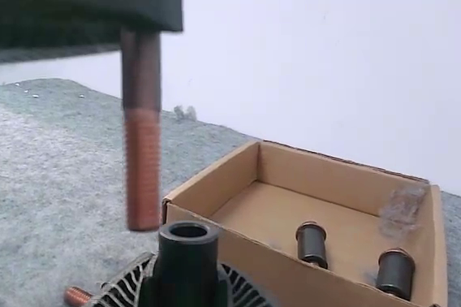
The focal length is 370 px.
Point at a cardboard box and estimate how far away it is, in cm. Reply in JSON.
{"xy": [269, 188], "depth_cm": 35.1}
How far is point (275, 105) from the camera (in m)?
0.472
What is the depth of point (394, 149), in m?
0.416
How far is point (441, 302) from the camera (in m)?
0.171
